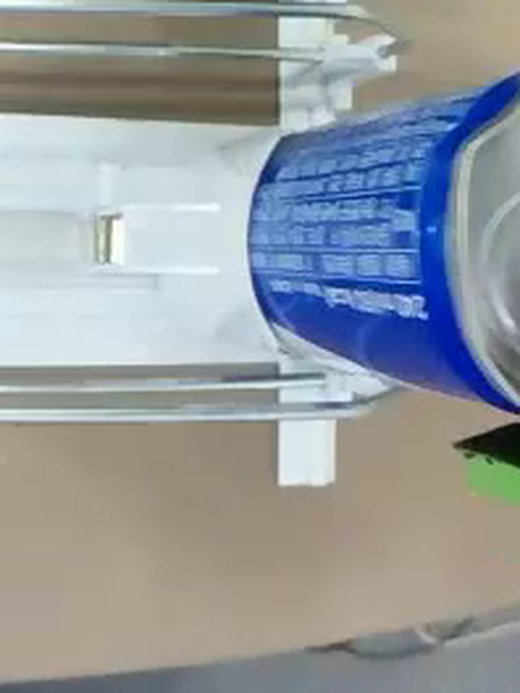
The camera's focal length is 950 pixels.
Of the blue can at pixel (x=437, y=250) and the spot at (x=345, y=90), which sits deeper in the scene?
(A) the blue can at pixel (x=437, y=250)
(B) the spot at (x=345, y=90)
B
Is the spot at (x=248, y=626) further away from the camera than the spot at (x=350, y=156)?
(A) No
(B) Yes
B
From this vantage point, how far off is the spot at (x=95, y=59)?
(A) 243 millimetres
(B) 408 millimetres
A
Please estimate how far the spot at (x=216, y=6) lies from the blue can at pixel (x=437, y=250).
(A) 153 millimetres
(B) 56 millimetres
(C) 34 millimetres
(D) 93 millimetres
A
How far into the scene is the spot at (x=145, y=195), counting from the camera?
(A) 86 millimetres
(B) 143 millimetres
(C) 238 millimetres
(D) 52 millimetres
C
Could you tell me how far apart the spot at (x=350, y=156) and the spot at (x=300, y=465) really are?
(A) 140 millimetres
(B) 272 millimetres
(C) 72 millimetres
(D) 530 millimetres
A
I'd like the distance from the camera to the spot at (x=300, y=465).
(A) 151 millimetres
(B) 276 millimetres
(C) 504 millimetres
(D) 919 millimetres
B
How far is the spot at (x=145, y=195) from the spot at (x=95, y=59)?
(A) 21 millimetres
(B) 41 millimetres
B
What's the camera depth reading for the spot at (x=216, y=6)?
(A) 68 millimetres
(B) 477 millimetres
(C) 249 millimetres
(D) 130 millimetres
C
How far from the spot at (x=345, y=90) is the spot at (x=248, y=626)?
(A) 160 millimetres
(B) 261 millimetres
A
